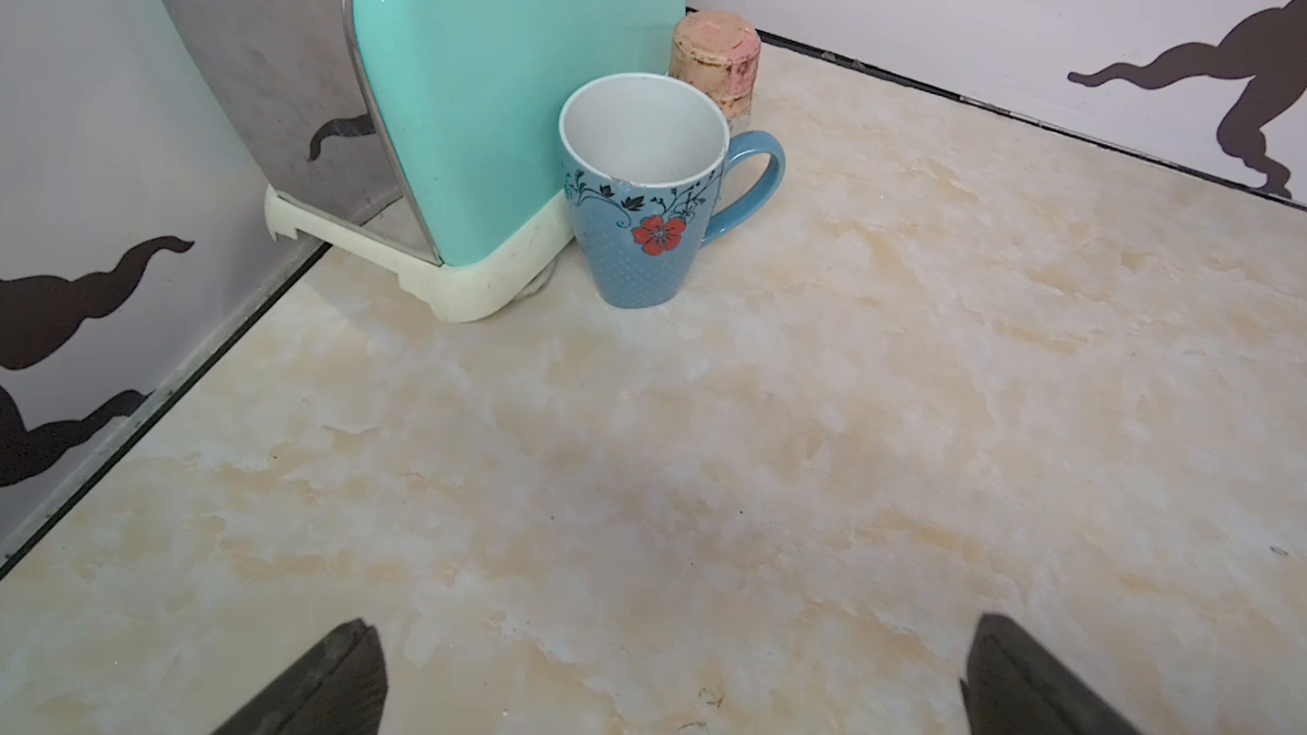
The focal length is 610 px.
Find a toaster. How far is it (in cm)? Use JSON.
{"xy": [445, 23], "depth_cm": 25.1}
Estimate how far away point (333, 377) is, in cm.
32.4
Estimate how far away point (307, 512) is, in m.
0.284
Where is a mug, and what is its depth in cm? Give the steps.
Position in the image: (644, 193)
Edge pixels: (578, 239), (714, 103)
Size in the image = √((714 - 578)² + (239 - 103)²) = 192 px
True size ≈ 9.4 cm
Depth = focal length · true size / size in the image = 610 · 9.4 / 192 = 29.9 cm
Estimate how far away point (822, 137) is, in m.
0.474
